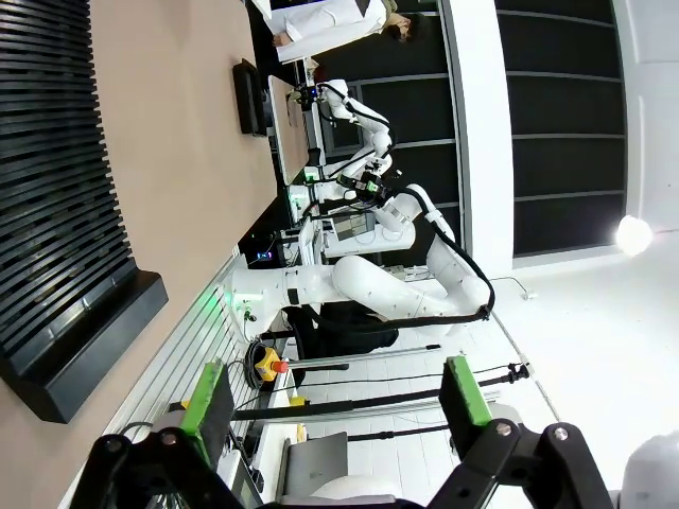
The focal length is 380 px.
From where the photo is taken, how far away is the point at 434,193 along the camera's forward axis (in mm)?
5075

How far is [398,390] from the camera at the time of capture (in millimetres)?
3567

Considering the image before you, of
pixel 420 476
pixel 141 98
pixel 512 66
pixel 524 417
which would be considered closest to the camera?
pixel 141 98

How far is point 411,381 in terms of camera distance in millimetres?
3646

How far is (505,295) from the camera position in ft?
15.298

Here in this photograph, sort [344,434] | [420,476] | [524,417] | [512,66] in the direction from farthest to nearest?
[512,66] > [524,417] > [420,476] > [344,434]

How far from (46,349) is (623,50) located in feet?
21.705

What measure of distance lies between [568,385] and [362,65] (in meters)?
4.326

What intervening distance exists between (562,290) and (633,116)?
9.625ft

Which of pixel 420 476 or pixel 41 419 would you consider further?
pixel 420 476

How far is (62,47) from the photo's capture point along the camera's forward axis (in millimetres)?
216

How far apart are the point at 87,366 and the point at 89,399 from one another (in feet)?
0.239

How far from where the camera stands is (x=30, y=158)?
0.638 ft

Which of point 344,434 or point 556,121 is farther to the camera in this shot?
point 556,121

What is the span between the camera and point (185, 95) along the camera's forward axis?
0.519 m

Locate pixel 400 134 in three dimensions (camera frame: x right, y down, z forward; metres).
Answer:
(0.804, -1.649, 4.796)

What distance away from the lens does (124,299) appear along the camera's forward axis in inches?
10.97

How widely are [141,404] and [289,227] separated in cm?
158.2

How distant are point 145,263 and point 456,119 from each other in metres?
4.958

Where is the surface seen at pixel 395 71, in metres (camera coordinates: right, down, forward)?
(0.719, -2.413, 4.475)

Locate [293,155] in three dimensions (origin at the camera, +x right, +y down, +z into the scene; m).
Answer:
(-0.280, -0.645, 2.291)

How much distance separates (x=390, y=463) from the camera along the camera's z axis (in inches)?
104.92

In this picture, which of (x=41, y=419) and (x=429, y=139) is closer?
(x=41, y=419)
